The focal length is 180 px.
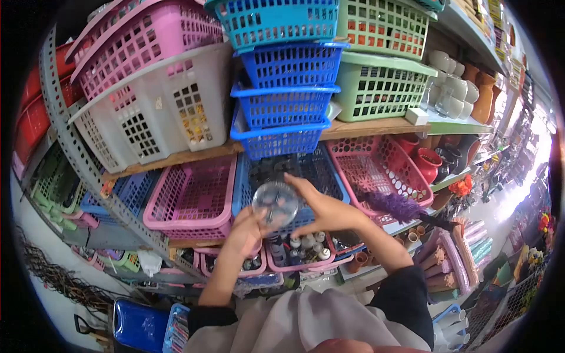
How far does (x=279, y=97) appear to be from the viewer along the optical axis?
0.193 meters

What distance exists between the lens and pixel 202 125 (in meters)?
0.253

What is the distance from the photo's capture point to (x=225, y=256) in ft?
1.039

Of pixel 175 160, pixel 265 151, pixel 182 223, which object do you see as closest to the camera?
pixel 265 151

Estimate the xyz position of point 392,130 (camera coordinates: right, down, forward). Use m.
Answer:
(0.226, -0.095, 0.328)

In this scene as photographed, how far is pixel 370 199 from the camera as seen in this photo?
46.1 centimetres

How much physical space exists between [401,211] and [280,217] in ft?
0.902

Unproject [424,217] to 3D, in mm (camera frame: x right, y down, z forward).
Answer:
(288, 90, 287)

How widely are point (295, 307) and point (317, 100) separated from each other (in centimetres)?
38.8

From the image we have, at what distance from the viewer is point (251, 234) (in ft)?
1.176

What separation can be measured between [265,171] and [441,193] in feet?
4.192

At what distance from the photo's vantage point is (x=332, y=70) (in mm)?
185

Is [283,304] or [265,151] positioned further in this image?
[283,304]

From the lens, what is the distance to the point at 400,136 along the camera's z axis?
0.619m

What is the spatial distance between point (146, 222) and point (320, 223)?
48.2 centimetres

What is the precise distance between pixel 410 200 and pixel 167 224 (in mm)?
630

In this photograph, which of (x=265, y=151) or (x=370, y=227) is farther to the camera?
(x=370, y=227)

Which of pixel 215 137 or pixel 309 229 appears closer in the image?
pixel 215 137

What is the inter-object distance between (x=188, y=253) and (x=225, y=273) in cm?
53.0

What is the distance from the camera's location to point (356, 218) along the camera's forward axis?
306 millimetres

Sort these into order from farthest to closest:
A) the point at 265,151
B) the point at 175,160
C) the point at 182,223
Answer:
the point at 182,223 > the point at 175,160 > the point at 265,151

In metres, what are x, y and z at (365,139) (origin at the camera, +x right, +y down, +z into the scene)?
(0.367, -0.164, 0.772)

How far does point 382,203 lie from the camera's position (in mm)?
403
